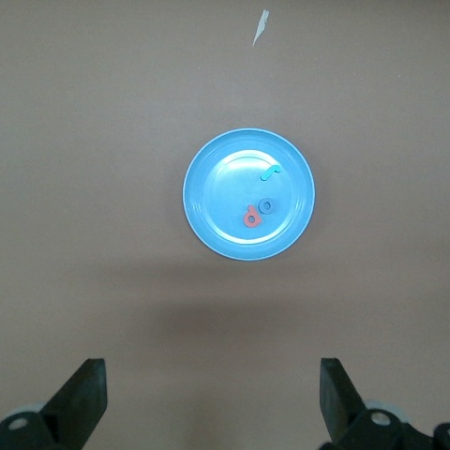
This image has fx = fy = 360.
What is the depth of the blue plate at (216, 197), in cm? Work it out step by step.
Physical size ≈ 19.8 cm
Opposite edges: (248, 128), (248, 261)
Size in pixels = 261 - 128 = 133 px
Distance = focal length · physical size / size in pixels = 360 · 19.8 / 133 = 53.6 cm
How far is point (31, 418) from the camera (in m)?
0.11
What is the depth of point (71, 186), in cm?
55.4
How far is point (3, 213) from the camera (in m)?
0.55
